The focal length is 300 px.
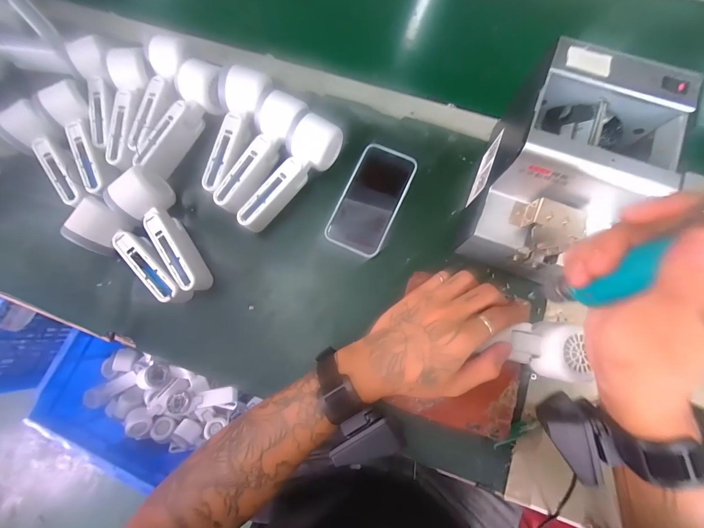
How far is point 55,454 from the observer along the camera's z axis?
893 millimetres

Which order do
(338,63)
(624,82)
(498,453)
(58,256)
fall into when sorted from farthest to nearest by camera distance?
(338,63) > (58,256) > (498,453) > (624,82)

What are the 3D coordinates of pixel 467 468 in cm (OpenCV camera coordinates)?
(12.6, 22.2, 32.6)

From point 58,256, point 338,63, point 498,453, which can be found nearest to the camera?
point 498,453

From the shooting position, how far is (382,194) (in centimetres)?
38.9

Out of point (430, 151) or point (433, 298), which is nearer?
point (433, 298)

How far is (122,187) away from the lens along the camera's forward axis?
341 mm

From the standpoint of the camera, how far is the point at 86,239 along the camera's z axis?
331mm

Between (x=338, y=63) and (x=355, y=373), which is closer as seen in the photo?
(x=355, y=373)

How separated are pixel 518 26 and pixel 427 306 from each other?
58.4 centimetres

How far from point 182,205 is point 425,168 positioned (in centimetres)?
32.2

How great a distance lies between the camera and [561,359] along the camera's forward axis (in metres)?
0.285

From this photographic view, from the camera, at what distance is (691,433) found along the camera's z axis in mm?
186

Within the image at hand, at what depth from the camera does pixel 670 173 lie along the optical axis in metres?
0.236

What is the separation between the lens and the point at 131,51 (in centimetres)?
38.5

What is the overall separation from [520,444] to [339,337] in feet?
0.749

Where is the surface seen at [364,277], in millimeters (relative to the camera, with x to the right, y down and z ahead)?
(16, 17, 375)

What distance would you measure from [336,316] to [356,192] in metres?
0.161

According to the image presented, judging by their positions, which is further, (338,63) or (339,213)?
(338,63)

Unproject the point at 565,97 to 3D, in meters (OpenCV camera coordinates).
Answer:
(0.198, -0.154, 0.278)

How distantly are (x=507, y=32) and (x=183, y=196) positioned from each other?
629 mm

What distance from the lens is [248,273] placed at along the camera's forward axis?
38.4cm

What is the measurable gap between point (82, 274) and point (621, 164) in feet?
1.861
